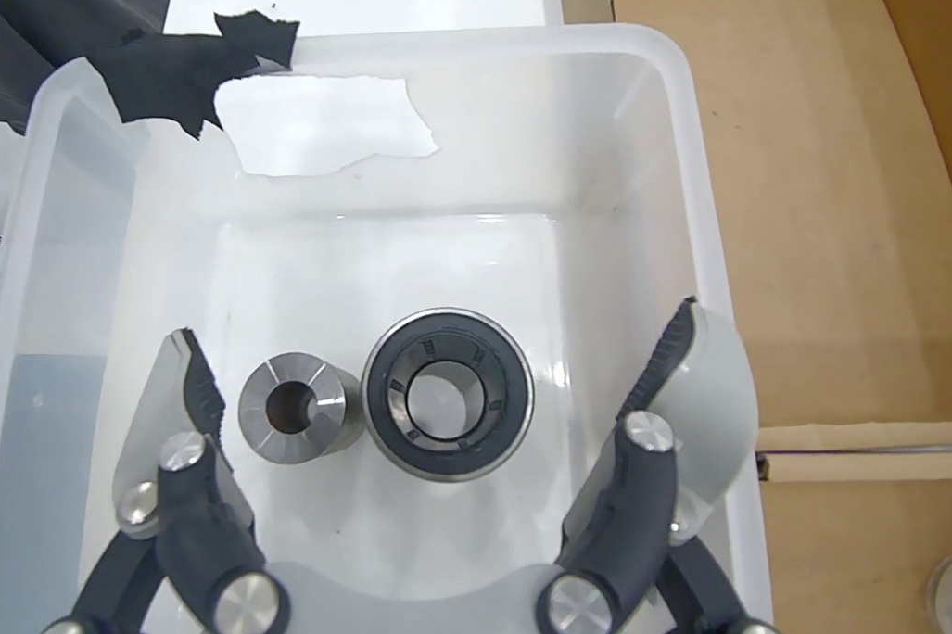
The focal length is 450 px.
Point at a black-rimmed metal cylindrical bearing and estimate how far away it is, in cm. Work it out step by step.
Location: (463, 348)
Edges: (447, 309), (447, 481)
Apparent size = 481 − 309 = 172 px
True size ≈ 5.0 cm
Depth = focal length × true size / apparent size = 450 × 5.0 / 172 = 13.1 cm
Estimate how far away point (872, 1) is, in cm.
23.6
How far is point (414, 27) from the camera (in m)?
0.249
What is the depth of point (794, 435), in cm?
12.5
